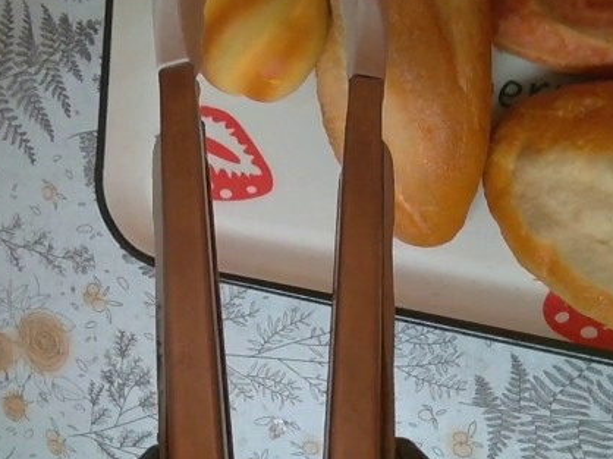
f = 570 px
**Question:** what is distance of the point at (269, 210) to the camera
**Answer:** 28.8 cm

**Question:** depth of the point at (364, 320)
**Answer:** 8.4 cm

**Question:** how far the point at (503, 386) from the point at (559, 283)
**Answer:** 7.2 cm

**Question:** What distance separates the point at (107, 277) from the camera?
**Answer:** 32.3 cm

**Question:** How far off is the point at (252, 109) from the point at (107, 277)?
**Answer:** 13.0 cm

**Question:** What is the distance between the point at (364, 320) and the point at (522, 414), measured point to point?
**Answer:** 21.9 cm

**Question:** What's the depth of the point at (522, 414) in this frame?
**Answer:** 26.8 cm

